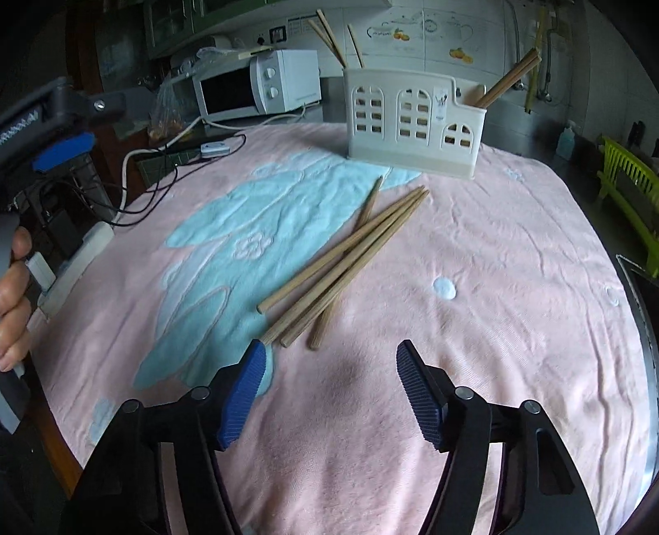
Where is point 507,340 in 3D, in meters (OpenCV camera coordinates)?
(0.126, 0.043, 0.142)

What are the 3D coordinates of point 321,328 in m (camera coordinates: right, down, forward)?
(-0.005, 0.031, 0.163)

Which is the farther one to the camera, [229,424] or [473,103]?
[473,103]

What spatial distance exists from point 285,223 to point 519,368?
0.240 metres

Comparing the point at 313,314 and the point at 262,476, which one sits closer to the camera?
the point at 262,476

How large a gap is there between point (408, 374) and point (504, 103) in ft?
3.753

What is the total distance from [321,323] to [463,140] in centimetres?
30.0

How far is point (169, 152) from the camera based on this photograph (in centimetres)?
78.4

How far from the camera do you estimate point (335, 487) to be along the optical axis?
9.8cm

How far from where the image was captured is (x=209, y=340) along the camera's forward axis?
0.165 metres

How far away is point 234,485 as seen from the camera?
98 mm

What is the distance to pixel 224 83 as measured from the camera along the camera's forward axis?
26.91 inches

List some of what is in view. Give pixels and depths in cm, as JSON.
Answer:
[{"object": "pink cloth", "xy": [494, 247], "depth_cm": 20.4}, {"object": "white utensil holder", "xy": [412, 119], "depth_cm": 27.0}]

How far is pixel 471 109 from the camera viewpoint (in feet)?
0.751

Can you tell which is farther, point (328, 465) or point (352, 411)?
point (352, 411)

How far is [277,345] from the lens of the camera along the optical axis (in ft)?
0.525

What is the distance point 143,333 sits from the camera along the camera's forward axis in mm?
169

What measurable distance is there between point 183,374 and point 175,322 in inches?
1.95
